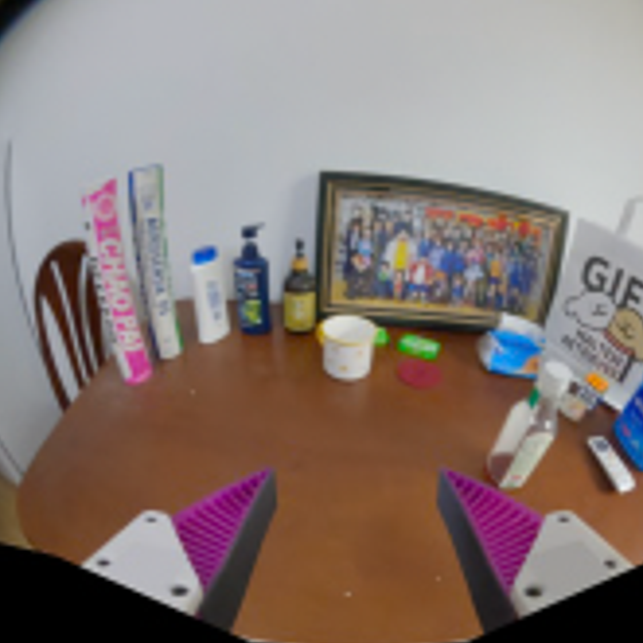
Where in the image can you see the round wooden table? x=333, y=457
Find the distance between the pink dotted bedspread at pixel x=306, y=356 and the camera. I can't spot any pink dotted bedspread.
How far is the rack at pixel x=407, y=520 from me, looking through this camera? This photo doesn't show any rack.
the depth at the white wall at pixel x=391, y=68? 59.2 cm
